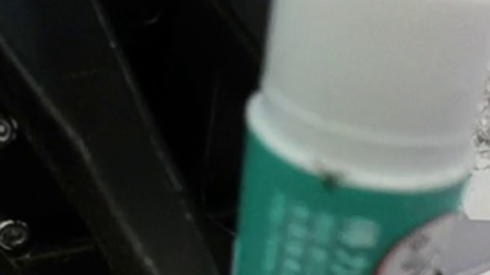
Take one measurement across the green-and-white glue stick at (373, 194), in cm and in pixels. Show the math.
Physical size ≈ 1.7 cm
Opposite edges: (245, 168), (456, 211)
Apparent size = sqrt((456 - 245)^2 + (211 - 168)^2) = 215 px
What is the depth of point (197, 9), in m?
0.091
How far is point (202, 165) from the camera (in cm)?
9.9
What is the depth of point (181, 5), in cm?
9.6
